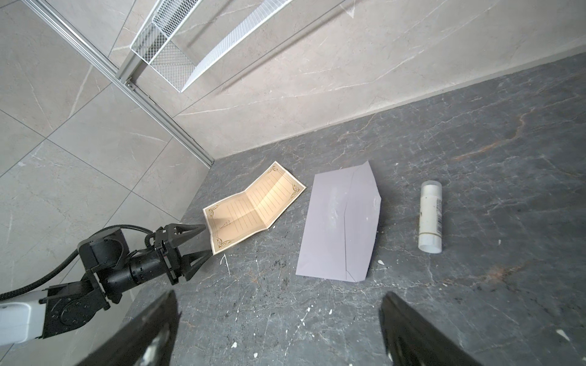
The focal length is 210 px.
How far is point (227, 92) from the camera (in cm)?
64.4
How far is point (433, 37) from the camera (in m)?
0.38
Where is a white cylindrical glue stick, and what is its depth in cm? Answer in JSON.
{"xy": [430, 219], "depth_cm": 27.8}
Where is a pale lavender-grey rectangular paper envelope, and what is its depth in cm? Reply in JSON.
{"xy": [339, 231], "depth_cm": 37.1}
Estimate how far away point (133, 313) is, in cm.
60.9
